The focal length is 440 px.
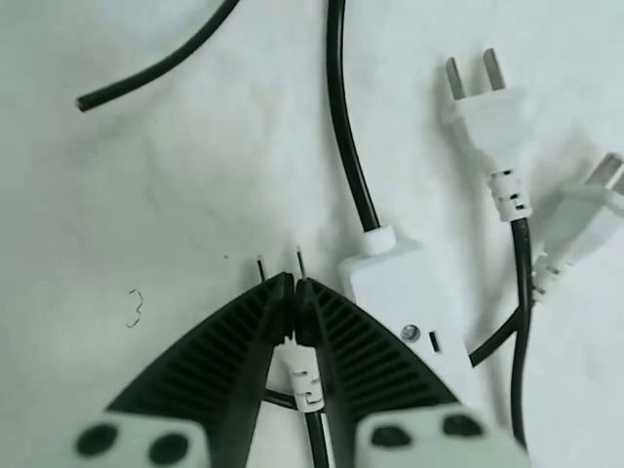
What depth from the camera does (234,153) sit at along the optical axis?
14.4cm

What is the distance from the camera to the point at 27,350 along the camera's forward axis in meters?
0.146

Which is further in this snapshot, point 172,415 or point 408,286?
point 408,286

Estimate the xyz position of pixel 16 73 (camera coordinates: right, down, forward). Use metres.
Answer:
(-0.095, -0.050, 0.136)

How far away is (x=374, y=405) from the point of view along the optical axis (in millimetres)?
84

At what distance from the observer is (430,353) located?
135mm

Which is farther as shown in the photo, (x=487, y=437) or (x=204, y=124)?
(x=204, y=124)

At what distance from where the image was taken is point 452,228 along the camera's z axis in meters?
0.152

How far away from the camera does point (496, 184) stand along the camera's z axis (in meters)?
0.140

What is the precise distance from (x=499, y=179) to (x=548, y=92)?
3.8cm

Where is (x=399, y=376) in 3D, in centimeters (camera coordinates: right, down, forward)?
(1.6, 3.0, 9.1)

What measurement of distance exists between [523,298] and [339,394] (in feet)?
0.286

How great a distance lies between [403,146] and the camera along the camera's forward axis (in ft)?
0.482

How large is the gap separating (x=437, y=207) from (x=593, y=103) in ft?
0.208

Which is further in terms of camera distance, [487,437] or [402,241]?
[402,241]

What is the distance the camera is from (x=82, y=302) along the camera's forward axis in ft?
0.478

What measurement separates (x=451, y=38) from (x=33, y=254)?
6.03 inches

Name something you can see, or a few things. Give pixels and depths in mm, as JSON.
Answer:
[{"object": "plug", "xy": [305, 379], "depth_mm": 150}, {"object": "socket", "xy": [395, 288], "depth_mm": 134}]
